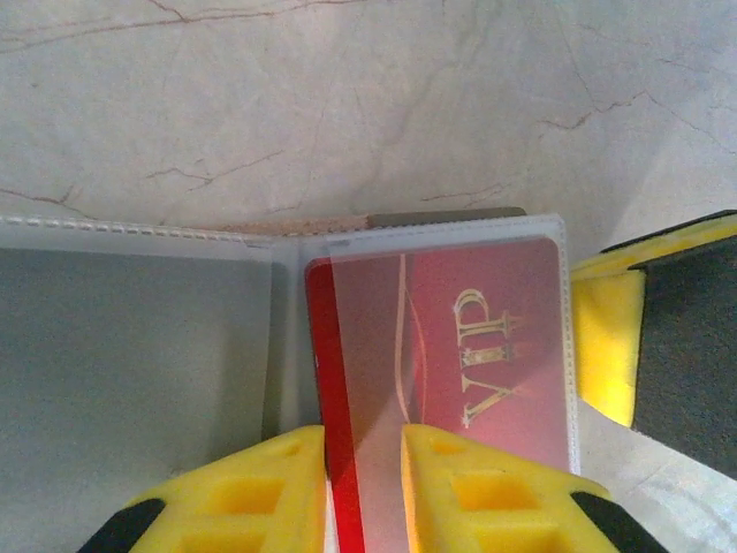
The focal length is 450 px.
Point column 568, row 45 lies at roughly 5.7 in from the camera.
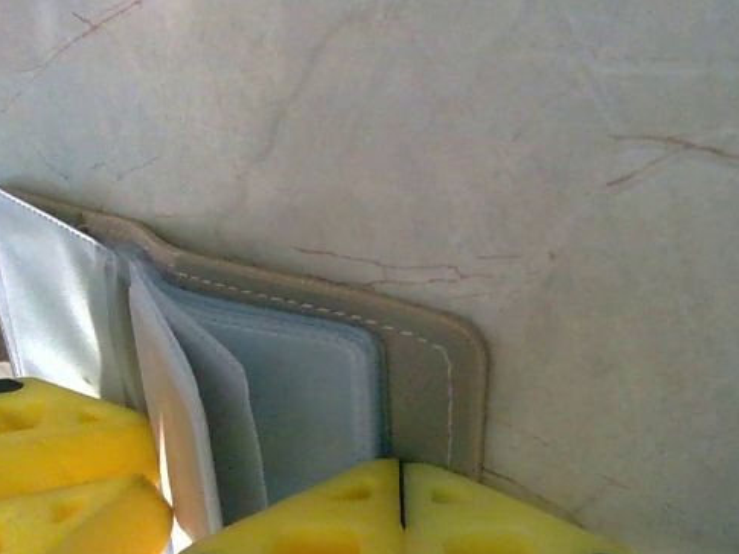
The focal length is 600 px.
Point column 631, row 439 lies at roughly 2.8 in from the camera.
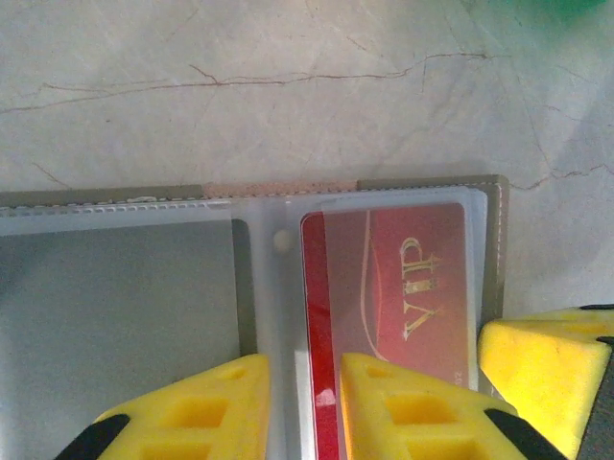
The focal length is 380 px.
Point column 247, row 130 lies at roughly 3.9 in from the camera.
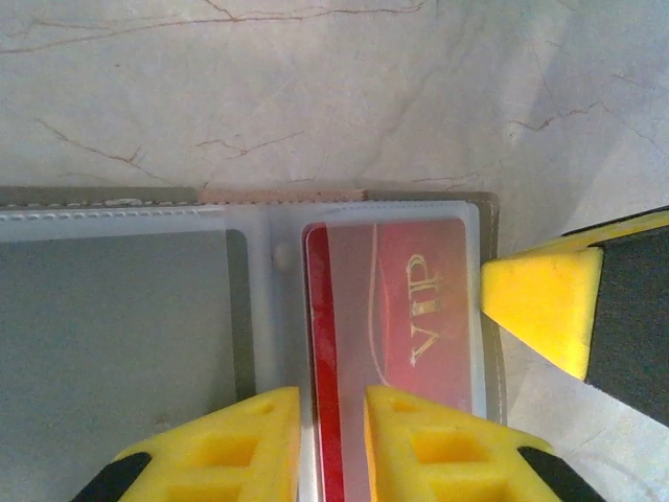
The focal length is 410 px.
Point column 251, row 358 lies at roughly 3.6 in from the camera.
